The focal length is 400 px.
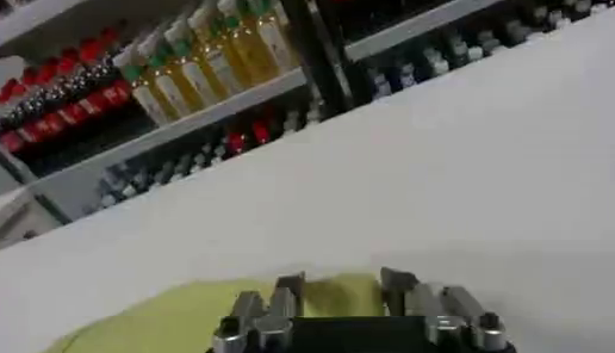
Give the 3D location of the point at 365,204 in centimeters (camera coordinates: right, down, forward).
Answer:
(4.7, 2.3, 31.3)

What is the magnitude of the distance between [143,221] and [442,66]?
2.526 feet

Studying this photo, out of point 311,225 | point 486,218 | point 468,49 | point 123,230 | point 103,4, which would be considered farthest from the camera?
point 103,4

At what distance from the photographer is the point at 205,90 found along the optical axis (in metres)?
1.024

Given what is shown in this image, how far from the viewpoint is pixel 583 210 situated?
217 mm

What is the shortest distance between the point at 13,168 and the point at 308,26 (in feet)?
3.373

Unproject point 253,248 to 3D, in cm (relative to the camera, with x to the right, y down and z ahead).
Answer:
(-4.5, 6.0, 33.1)

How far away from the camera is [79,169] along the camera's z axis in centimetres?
113.0

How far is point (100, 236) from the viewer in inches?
19.20

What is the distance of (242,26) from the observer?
956 millimetres

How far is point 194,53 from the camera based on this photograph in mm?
994

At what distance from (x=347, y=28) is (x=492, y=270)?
81.7cm

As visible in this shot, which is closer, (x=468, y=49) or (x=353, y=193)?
(x=353, y=193)

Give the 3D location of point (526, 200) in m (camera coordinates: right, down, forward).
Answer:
(0.141, 0.016, 0.242)

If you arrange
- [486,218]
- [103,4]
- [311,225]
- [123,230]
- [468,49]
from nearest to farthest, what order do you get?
[486,218]
[311,225]
[123,230]
[468,49]
[103,4]

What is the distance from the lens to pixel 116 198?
47.99 inches

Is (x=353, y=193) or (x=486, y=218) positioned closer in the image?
(x=486, y=218)

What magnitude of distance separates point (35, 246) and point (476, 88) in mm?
595

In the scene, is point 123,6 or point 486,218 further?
point 123,6

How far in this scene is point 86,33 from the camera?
127.2 cm

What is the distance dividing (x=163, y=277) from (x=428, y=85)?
1.093 feet

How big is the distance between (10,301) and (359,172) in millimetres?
416

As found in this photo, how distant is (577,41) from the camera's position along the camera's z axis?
0.374 metres
